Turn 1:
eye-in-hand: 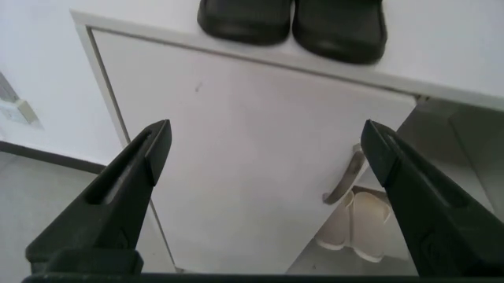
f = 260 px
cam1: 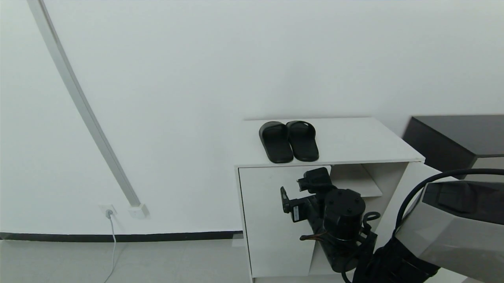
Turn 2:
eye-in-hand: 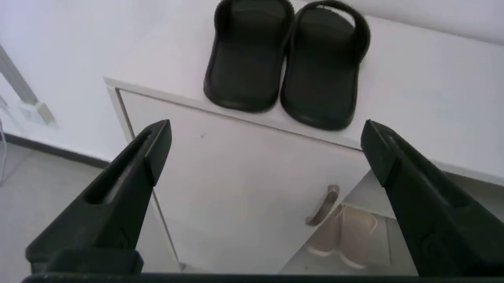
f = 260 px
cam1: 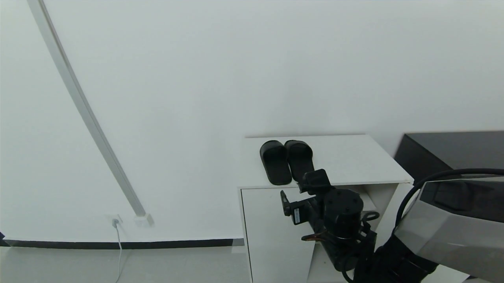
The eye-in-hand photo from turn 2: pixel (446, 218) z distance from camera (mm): 71
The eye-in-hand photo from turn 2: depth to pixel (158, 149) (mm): 107
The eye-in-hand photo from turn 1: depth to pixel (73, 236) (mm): 63
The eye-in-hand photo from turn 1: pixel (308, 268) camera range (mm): 623
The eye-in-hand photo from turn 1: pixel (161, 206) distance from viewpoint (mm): 455
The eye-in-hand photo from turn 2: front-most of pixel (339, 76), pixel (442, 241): pixel (442, 241)
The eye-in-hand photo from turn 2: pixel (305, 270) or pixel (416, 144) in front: pixel (416, 144)
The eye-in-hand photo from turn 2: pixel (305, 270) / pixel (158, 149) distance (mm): 691
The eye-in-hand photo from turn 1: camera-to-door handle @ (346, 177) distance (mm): 295
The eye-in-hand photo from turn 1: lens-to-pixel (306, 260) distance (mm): 638
